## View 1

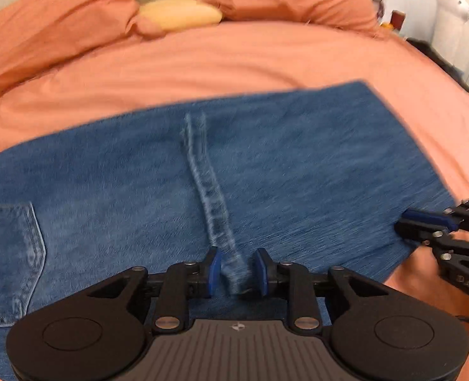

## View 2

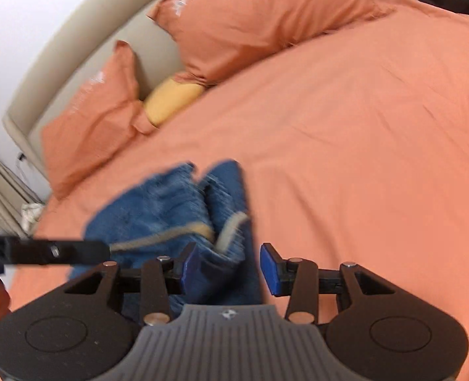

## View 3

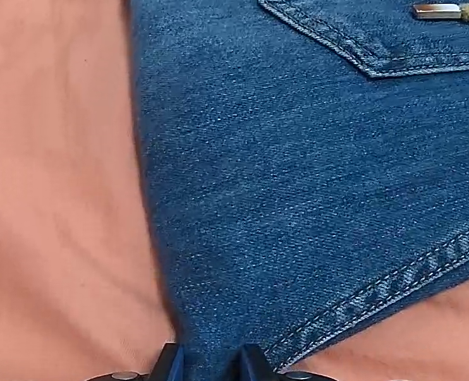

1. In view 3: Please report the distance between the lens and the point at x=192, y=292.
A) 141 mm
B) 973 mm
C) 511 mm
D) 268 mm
A)
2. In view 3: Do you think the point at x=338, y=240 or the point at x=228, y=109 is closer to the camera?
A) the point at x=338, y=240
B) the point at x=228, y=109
A)
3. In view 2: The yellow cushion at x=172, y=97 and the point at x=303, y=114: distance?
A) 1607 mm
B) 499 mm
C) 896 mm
B)
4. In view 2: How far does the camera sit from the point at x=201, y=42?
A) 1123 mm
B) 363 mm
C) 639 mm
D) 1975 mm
C)
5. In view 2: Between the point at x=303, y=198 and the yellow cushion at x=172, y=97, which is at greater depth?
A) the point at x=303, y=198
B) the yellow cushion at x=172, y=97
B)
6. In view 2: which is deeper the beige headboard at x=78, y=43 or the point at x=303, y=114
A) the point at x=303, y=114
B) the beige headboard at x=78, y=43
B)
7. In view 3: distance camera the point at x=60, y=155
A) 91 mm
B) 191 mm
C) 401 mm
B)
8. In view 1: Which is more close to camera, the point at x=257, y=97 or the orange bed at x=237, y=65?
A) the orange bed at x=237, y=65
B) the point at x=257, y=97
B)
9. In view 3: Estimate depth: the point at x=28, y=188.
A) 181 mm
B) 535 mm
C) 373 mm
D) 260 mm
A)
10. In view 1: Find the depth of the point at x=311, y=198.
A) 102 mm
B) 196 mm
B)
